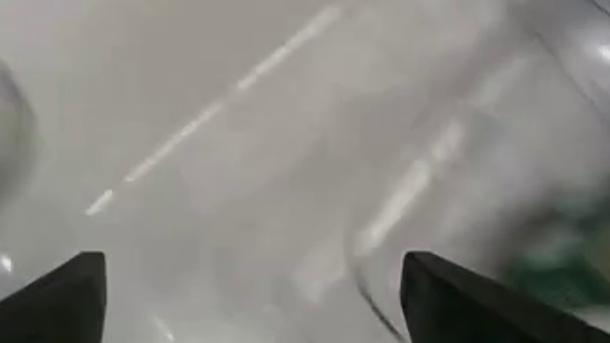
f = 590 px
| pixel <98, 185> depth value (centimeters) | 31.4 |
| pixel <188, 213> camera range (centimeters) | 33.4 |
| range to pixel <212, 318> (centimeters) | 32.3 |
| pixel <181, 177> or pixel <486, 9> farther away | pixel <486, 9> |
